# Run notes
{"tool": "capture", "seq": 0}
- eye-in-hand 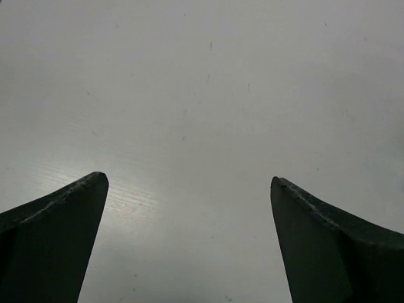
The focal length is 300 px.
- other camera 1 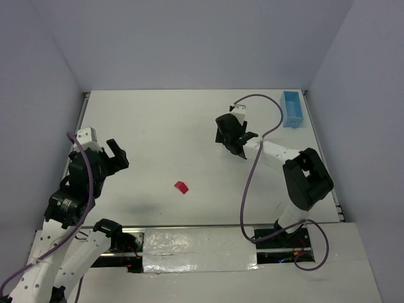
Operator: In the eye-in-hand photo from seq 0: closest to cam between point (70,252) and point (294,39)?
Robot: Point (70,252).
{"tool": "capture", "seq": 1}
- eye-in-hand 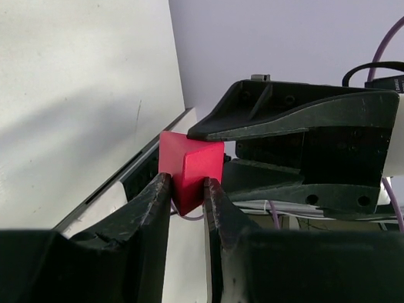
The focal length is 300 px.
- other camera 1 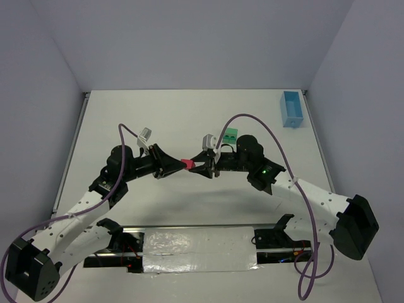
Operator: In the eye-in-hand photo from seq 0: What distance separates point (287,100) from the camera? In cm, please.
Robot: Approximately 46.9 cm.
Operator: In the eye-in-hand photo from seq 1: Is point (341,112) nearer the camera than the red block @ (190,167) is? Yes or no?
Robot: No.
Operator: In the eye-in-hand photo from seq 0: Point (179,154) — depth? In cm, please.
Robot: Approximately 40.6 cm.
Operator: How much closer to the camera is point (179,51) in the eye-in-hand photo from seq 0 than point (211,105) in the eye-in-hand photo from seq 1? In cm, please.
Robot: 35.6 cm.
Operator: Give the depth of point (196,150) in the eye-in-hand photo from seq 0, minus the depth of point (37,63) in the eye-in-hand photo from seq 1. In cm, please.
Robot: 7.5 cm.
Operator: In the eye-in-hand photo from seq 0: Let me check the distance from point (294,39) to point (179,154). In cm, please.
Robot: Approximately 28.4 cm.
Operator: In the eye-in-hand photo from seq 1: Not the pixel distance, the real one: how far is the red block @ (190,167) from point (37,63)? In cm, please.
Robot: Approximately 29.4 cm.
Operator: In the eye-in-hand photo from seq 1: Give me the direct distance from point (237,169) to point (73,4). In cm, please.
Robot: Approximately 33.9 cm.
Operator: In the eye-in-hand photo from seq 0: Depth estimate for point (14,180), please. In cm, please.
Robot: Approximately 35.0 cm.
